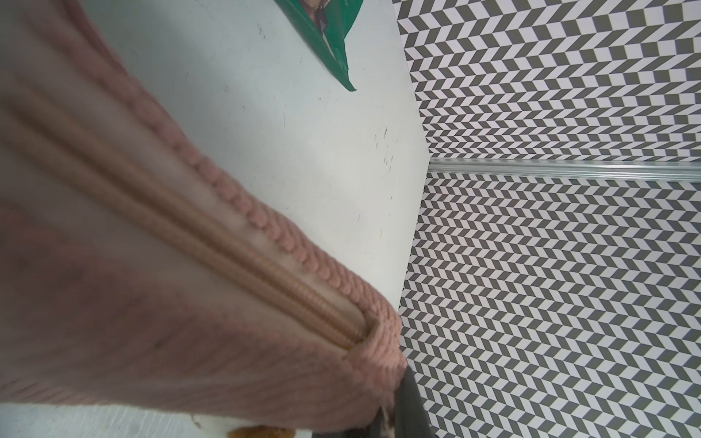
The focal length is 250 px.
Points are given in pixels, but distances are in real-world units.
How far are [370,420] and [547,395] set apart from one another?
80.0cm

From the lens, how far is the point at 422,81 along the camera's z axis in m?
0.57

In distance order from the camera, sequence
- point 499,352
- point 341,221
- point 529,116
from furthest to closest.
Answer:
1. point 499,352
2. point 529,116
3. point 341,221

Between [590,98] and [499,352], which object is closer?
[590,98]

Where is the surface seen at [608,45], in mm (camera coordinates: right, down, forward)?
(415, -286, 411)

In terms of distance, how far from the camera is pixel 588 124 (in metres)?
0.56

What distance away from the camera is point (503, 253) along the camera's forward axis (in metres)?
0.71

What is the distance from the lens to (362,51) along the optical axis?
0.38 metres

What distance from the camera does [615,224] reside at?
630 mm

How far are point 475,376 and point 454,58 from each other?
74.9cm

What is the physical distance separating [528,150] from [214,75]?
2.578 feet

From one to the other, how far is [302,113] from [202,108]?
11.6 cm

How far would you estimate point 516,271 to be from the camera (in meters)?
0.69

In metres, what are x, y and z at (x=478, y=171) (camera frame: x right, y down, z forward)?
(0.370, -0.162, 0.773)

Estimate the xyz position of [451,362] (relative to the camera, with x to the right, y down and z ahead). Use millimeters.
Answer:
(265, 371, 716)

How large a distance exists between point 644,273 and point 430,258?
50.4 centimetres

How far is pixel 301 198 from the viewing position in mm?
290

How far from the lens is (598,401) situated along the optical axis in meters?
0.58

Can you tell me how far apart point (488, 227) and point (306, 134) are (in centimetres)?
64.7

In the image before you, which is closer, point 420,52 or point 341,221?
point 341,221

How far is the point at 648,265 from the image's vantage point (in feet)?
1.93

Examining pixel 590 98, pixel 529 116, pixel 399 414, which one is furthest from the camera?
pixel 529 116

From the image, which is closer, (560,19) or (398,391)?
(398,391)
